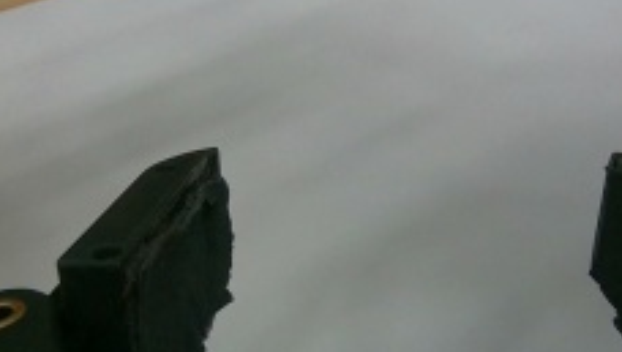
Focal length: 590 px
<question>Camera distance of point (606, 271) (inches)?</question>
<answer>3.6 in</answer>
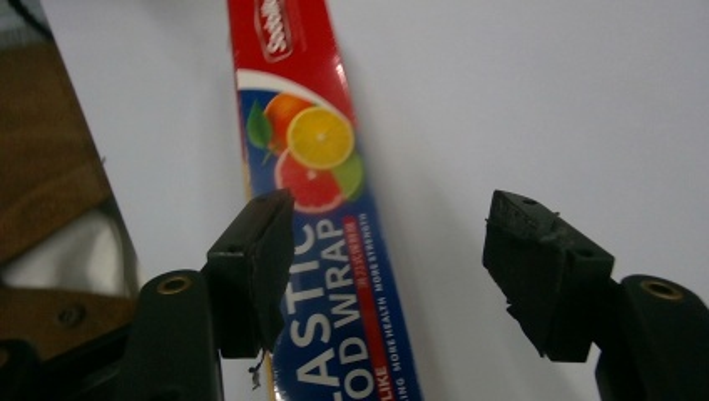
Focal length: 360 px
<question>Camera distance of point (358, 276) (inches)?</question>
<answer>5.5 in</answer>
